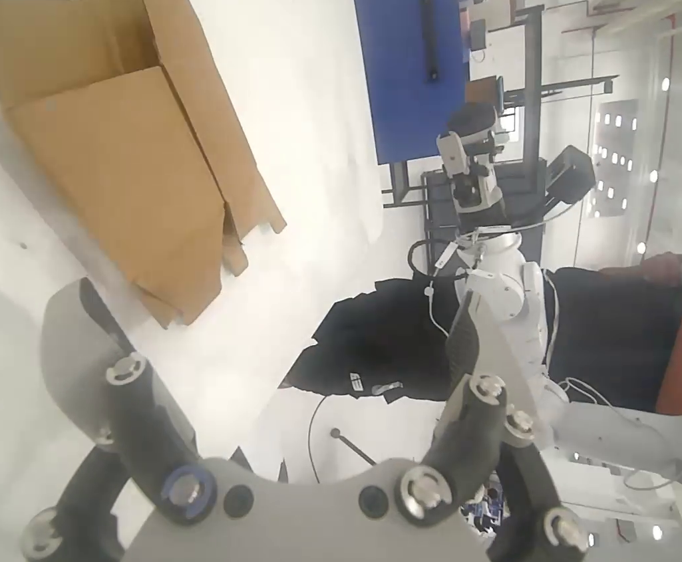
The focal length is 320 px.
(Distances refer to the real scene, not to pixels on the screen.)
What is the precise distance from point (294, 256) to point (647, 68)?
25.093ft

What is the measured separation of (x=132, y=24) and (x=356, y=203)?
0.370 meters

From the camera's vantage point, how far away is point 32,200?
122 millimetres

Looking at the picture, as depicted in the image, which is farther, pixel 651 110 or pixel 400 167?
pixel 651 110

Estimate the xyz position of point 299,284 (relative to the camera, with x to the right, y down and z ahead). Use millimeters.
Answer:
(-44, 3, 338)

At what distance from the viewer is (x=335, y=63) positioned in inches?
16.66

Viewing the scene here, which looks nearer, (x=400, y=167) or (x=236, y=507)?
(x=236, y=507)

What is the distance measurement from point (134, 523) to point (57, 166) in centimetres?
19.2

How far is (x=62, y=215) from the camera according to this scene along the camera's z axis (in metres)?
0.134

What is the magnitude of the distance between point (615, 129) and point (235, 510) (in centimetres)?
720.3

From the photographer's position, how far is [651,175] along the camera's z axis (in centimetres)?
494.3

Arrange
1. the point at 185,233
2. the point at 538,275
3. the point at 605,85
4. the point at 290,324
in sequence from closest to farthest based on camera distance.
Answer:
the point at 185,233, the point at 290,324, the point at 538,275, the point at 605,85

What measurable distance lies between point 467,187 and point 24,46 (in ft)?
1.283

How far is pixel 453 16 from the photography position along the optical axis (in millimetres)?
543

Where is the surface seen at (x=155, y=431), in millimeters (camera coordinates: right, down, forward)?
(-39, 32, 63)

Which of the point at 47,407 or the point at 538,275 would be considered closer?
the point at 47,407

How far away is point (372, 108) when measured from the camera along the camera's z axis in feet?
2.006

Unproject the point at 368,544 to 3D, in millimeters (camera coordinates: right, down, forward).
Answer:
(5, 43, 51)

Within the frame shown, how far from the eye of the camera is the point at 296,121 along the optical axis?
330mm

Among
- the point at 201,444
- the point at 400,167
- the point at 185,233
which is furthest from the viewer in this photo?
the point at 400,167

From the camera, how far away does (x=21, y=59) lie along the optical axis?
0.374 ft

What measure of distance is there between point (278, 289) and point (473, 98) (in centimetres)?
65.2

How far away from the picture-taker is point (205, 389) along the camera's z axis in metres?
0.215
